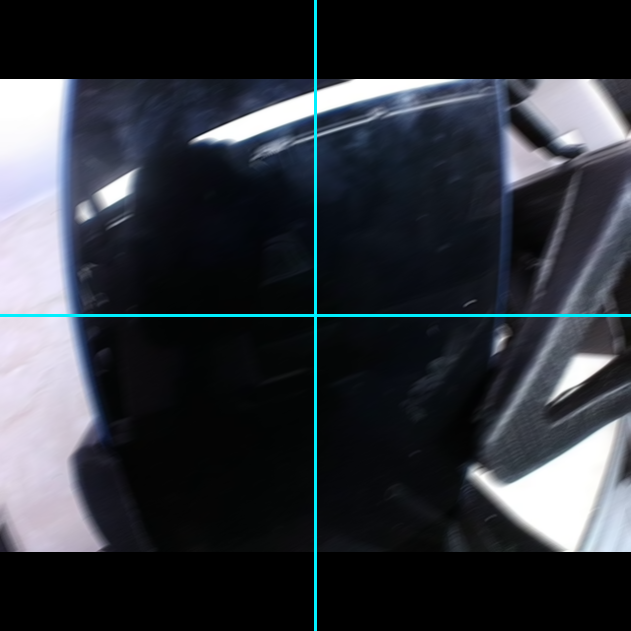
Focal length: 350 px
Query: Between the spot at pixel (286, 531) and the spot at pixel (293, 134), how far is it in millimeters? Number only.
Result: 72
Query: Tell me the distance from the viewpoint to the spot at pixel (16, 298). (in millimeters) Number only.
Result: 264
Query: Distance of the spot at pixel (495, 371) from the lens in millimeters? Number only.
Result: 63
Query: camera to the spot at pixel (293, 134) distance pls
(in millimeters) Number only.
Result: 45
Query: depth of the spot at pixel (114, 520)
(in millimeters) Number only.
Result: 54
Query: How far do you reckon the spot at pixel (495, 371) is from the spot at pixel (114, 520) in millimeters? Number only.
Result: 83
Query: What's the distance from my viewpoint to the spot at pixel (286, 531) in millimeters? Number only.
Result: 62
